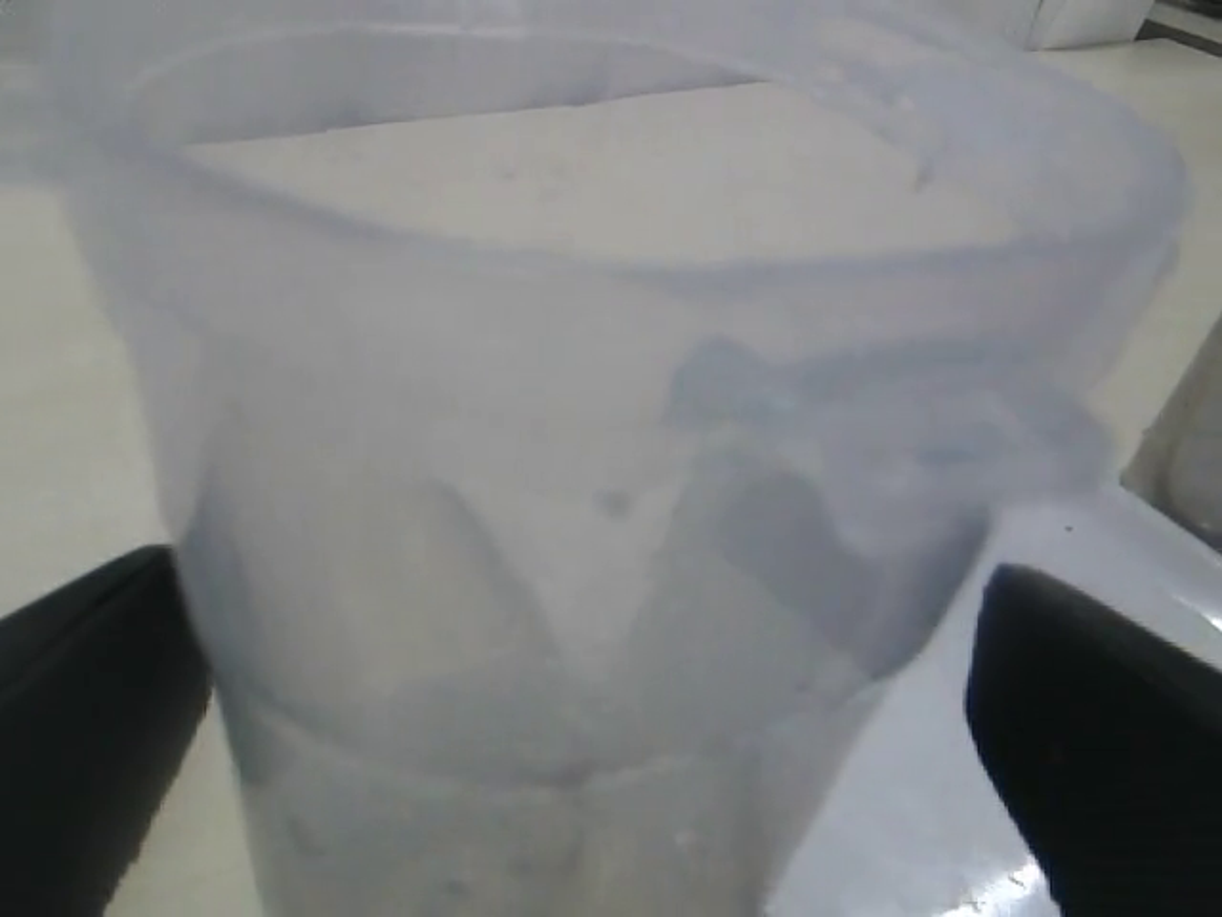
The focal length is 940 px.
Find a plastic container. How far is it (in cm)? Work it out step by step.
Location: (604, 358)
Edge pixels: (157, 458), (1104, 458)
Size in pixels = 1104 - 157 = 947 px
True size: about 30.4 cm
Depth = focal length * true size / size in pixels = 940 * 30.4 / 947 = 30.2 cm
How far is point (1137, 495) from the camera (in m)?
0.31
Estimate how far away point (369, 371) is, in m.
0.30
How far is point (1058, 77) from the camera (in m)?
0.75
